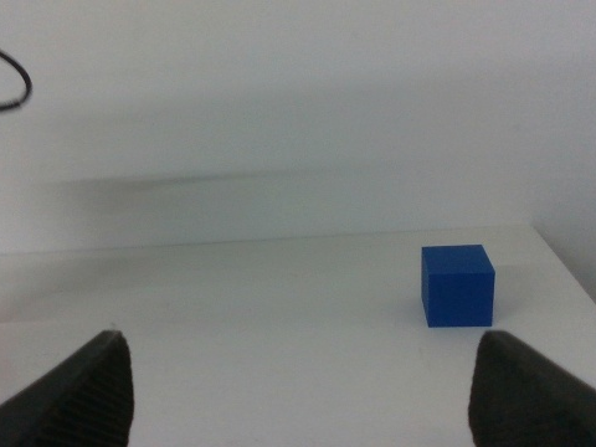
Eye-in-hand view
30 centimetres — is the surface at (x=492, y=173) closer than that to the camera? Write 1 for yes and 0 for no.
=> 0
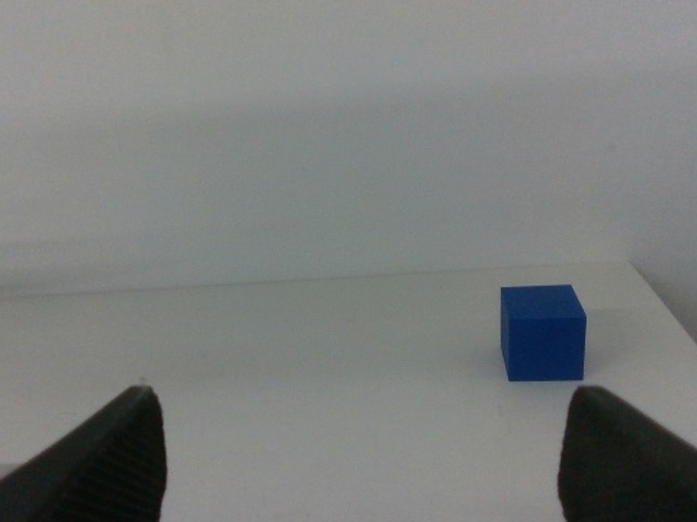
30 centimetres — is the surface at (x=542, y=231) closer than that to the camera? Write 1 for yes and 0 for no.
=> 0
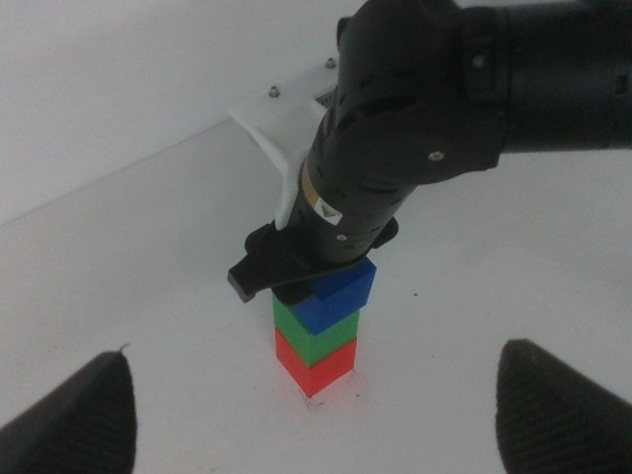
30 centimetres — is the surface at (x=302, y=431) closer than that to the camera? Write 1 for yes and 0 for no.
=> 0
